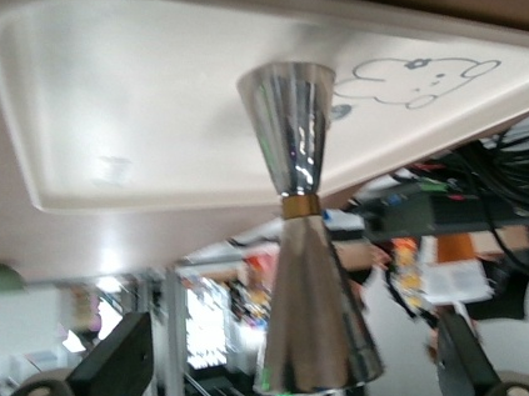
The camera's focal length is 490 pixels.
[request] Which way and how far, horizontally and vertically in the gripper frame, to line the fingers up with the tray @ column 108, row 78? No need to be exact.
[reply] left 0.07m / up 0.09m
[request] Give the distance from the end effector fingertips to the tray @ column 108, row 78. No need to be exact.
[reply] around 0.11m
